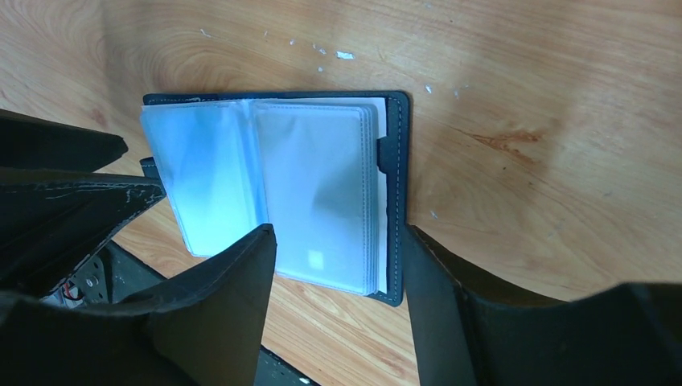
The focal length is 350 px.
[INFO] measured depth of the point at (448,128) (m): 0.137
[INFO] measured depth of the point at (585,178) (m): 0.121
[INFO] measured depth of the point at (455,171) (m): 0.142
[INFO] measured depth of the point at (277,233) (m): 0.184
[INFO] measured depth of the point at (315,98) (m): 0.154
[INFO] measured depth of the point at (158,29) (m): 0.187
